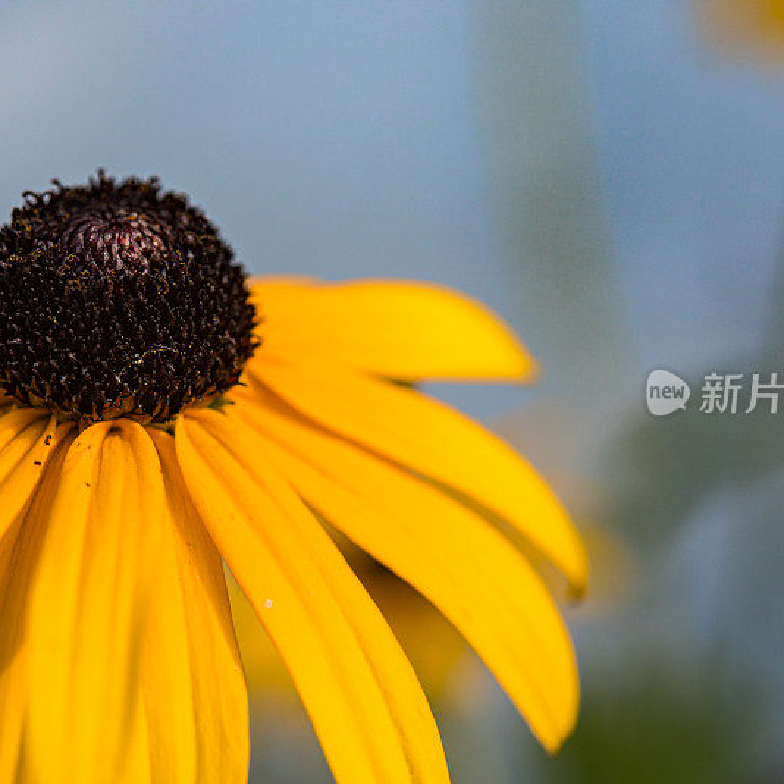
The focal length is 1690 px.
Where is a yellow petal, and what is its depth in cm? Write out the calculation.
Position in the image: (438, 563)
Edges: (247, 404), (579, 695)
Apparent size = sqrt((579 - 247)**2 + (695 - 404)**2) = 441 px
Real size ~ 2.6 cm
Depth = focal length * real size / apparent size = 1690 * 2.6 / 441 = 10.0 cm
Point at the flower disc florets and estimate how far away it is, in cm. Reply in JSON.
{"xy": [109, 303], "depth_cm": 9.9}
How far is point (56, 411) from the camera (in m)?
0.100
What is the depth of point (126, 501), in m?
0.094
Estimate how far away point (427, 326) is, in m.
0.116
